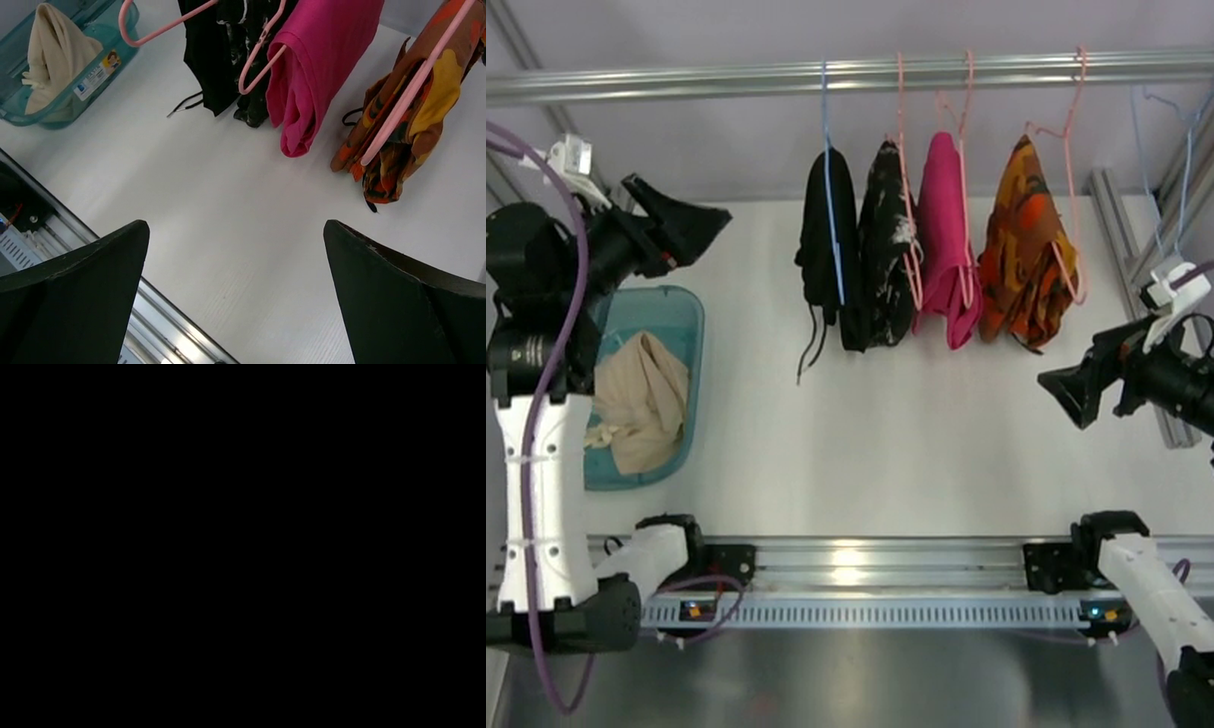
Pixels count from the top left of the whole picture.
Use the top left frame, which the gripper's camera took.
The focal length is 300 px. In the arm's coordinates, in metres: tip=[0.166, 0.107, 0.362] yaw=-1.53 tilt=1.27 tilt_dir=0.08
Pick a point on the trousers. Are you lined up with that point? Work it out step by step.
Trousers: pixel (209, 61)
Where the gripper would land if lowered straight down: (265, 282)
Gap right in the picture: about -0.066 m
Gap up in the picture: about 0.290 m
Picture right, in the arm's axes = (cos(yaw), sin(yaw)) = (cos(-1.53), sin(-1.53)) = (0.041, -0.999)
Picture up, in the arm's axes = (-sin(yaw), cos(yaw)) = (0.999, 0.041)
Move = gap right * picture right + gap up * picture up = -0.066 * (0.041, -0.999) + 0.290 * (0.999, 0.041) = (0.287, 0.078) m
New position = tip + move = (0.166, 0.107) + (0.287, 0.078) = (0.453, 0.185) m
Distance to move = sqrt(0.287^2 + 0.078^2) = 0.297 m
Lined up (within 0.02 m)? 0.297 >= 0.02, so no
